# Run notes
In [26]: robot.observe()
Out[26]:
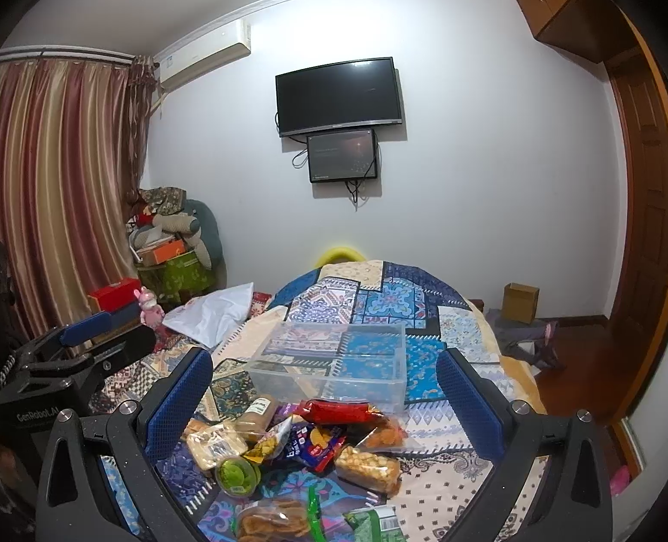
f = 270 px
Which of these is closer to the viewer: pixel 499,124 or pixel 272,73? Pixel 499,124
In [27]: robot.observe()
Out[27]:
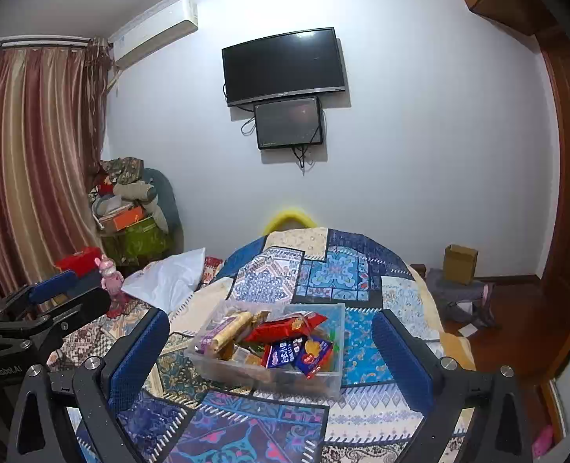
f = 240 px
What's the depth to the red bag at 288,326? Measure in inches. Roughly 13.3 in
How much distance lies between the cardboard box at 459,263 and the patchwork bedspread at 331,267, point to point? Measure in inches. Roughly 37.5 in
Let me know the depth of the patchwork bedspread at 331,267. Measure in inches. Roughly 26.3 in
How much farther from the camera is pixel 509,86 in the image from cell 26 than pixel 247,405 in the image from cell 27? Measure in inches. 29.2 in
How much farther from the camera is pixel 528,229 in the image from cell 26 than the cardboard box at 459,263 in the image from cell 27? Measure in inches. 7.8 in
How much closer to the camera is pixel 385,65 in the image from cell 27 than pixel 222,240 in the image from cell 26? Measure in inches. 28.4 in
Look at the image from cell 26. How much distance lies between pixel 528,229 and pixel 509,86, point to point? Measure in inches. Roughly 35.6 in
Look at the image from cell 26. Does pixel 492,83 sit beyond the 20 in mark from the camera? Yep
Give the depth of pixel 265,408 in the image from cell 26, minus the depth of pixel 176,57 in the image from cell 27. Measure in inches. -40.9 in
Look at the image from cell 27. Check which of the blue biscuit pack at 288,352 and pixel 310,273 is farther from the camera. Pixel 310,273
